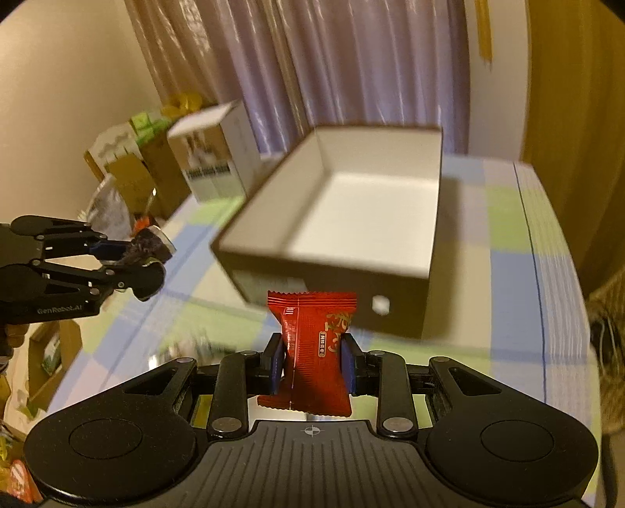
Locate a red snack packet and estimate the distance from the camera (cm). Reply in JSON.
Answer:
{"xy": [312, 352], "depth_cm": 12.7}

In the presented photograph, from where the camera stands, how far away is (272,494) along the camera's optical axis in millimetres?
38

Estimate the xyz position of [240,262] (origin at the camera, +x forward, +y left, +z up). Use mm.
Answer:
(317, 79, 8)

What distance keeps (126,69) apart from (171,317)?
1832 millimetres

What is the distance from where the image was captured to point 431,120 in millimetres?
1212

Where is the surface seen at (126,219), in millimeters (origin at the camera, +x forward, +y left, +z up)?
(1057, 792, 216)

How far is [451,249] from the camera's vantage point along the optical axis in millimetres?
385

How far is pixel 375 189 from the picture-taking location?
20.22 inches

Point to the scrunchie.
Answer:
[146,244]

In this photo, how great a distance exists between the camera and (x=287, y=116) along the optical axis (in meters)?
1.38

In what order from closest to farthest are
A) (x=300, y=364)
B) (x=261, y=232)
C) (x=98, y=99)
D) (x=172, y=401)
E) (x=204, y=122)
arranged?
1. (x=172, y=401)
2. (x=300, y=364)
3. (x=261, y=232)
4. (x=204, y=122)
5. (x=98, y=99)

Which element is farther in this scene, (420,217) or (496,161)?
(496,161)

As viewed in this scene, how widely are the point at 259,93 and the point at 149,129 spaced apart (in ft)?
1.96

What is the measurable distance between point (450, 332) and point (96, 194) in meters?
1.26

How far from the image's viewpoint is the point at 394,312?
0.28 meters

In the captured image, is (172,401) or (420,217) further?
(420,217)

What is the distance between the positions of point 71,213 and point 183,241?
1118 millimetres

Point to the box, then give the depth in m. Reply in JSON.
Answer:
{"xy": [390, 270], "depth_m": 0.240}

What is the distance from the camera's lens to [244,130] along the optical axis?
1.846 feet

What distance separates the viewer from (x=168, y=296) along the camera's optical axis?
446 mm
